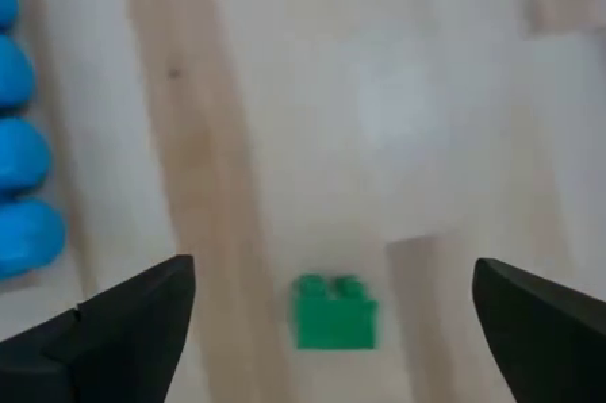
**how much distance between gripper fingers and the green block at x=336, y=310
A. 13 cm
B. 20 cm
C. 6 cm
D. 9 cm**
C

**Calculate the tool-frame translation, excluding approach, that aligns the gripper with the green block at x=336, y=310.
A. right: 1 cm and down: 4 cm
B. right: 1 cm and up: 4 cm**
A

